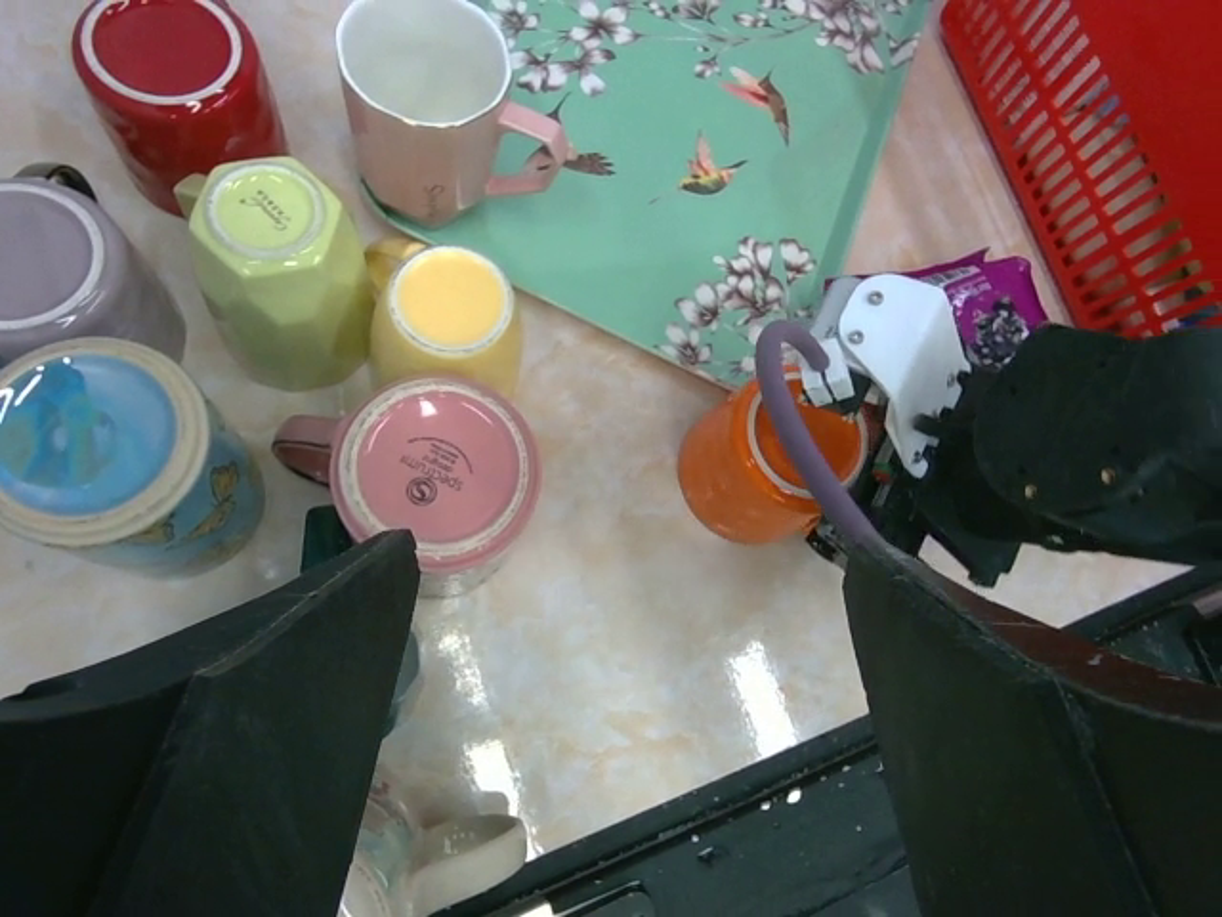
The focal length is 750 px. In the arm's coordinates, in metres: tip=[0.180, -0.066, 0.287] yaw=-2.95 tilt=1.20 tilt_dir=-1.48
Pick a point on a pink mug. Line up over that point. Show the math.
Pink mug: pixel (426, 71)
Where the gripper would land: (508, 649)
Error right in the image ~ -0.066 m
Error up in the image ~ 0.287 m
Image right, in the arm's axes = (cos(yaw), sin(yaw)) = (cos(-2.95), sin(-2.95)) = (-0.982, -0.190)
Image up, in the arm's axes = (-sin(yaw), cos(yaw)) = (0.190, -0.982)
Move = error right * image right + error up * image up = -0.066 * (-0.982, -0.190) + 0.287 * (0.190, -0.982) = (0.119, -0.269) m
Goal = tip + move = (0.180, -0.066) + (0.119, -0.269) = (0.299, -0.335) m
Length of the move = sqrt(0.119**2 + (-0.269)**2) = 0.294 m
Lined up before moving (within 0.02 m)? 0.294 >= 0.02, so no
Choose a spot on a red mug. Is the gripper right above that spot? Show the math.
Red mug: pixel (172, 75)
Where the gripper would land: (508, 649)
Error right in the image ~ -0.183 m
Error up in the image ~ 0.260 m
Image right, in the arm's axes = (cos(yaw), sin(yaw)) = (cos(-2.95), sin(-2.95)) = (-0.982, -0.190)
Image up, in the arm's axes = (-sin(yaw), cos(yaw)) = (0.190, -0.982)
Move = error right * image right + error up * image up = -0.183 * (-0.982, -0.190) + 0.260 * (0.190, -0.982) = (0.229, -0.221) m
Goal = tip + move = (0.180, -0.066) + (0.229, -0.221) = (0.409, -0.287) m
Length of the move = sqrt(0.229**2 + (-0.221)**2) = 0.318 m
Lined up (within 0.02 m)? 0.318 >= 0.02, so no
